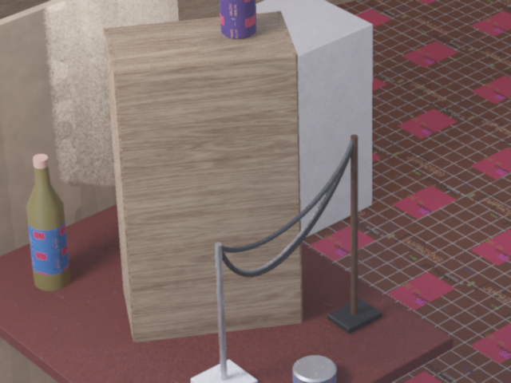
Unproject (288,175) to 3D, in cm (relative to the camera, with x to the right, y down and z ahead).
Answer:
(6.4, -3.0, 394.9)

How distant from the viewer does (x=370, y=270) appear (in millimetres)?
5436

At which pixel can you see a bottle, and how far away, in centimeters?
(47, 231), 418.1 centimeters

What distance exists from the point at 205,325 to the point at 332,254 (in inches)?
56.63

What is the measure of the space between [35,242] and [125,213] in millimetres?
338

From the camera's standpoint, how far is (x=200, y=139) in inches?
152.52

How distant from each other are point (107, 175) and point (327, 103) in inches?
41.52

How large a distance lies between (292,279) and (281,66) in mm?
485

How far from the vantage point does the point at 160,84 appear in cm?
379.9

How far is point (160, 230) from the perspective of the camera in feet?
13.015

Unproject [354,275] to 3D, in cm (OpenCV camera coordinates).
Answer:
(19.6, 16.8, 408.0)

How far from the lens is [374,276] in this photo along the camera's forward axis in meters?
5.410

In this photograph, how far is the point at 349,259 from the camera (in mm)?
5480

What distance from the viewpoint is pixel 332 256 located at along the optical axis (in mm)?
5495

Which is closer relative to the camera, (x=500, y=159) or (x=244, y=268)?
(x=244, y=268)

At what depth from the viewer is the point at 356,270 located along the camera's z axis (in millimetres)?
4074

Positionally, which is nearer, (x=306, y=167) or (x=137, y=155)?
(x=137, y=155)

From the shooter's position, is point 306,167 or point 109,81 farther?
point 306,167
